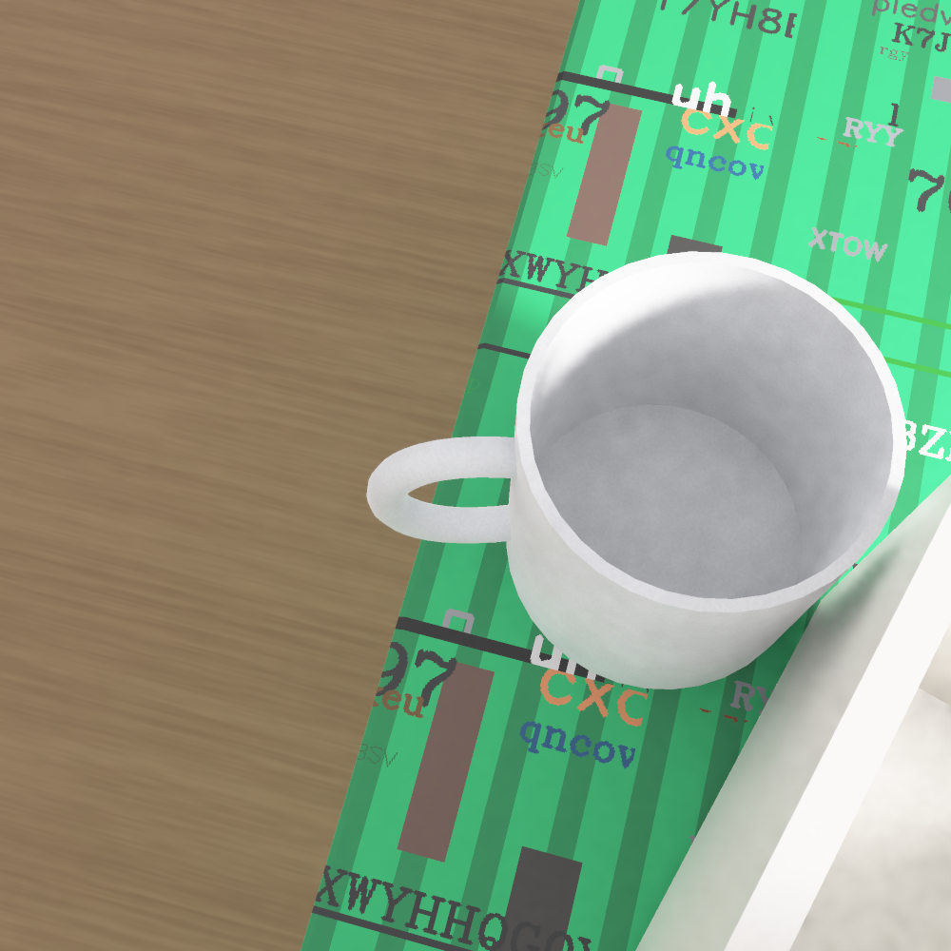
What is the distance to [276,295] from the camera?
114.2 cm

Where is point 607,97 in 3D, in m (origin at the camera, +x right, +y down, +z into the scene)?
(0.044, -0.126, 0.422)

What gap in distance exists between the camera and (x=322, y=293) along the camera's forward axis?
1.143 m

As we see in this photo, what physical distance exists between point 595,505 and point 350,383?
763mm

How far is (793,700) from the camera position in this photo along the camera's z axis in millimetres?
304

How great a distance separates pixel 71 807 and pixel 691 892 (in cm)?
80.3

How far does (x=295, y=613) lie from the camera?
3.418ft

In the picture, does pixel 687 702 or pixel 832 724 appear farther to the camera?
pixel 687 702

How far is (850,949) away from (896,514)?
0.123m

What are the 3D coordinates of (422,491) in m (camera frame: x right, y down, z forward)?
(-0.045, 0.013, 1.079)

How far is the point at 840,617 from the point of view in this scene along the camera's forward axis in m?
0.305

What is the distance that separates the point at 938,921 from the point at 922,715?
0.175 feet

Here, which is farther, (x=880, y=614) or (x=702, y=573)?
(x=702, y=573)

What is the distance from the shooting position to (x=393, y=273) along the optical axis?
3.774 ft

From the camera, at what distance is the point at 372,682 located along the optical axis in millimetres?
1023

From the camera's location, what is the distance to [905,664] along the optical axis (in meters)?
0.235

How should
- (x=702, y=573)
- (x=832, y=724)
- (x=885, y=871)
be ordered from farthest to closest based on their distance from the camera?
(x=702, y=573)
(x=885, y=871)
(x=832, y=724)
